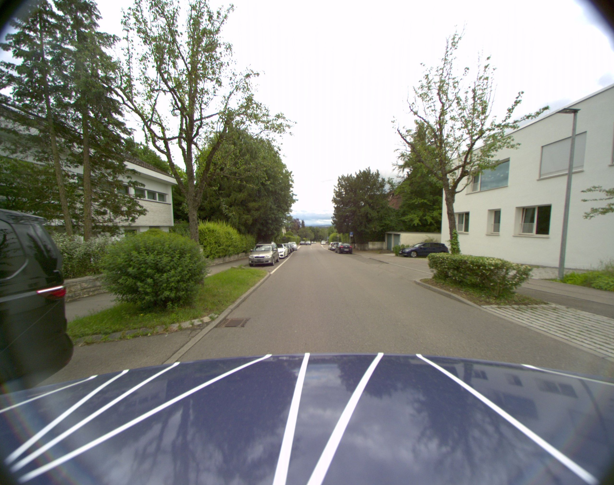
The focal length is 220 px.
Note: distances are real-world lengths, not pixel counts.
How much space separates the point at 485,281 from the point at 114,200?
13065 mm

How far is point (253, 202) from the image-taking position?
23.7 m

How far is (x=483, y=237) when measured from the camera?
16920mm

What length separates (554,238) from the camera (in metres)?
12.0

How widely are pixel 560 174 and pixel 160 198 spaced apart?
94.7ft

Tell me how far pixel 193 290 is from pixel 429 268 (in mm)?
7424

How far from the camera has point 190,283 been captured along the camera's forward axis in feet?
15.1

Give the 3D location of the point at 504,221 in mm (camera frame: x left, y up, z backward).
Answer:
(-13644, 1446, -15028)

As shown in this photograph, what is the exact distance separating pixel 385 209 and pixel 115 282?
1204 inches

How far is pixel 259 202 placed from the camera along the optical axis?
71.7 ft

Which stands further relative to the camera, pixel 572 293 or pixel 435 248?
pixel 435 248

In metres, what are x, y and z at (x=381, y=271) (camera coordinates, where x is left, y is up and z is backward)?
(-3.90, -1.52, -11.33)

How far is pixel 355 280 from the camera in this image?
899 centimetres

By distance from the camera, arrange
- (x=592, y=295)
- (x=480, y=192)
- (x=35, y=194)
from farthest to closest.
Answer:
(x=480, y=192)
(x=35, y=194)
(x=592, y=295)

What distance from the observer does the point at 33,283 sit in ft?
6.57

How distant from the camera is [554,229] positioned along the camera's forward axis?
1195 centimetres

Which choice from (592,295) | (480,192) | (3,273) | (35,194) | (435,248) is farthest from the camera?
(435,248)

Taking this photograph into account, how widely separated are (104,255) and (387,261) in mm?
16744

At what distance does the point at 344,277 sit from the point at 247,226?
13164mm

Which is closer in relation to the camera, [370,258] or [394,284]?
[394,284]

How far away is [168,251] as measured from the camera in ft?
14.9

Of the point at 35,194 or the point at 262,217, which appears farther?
the point at 262,217

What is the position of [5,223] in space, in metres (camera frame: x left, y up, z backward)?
(11.60, 0.72, -8.40)
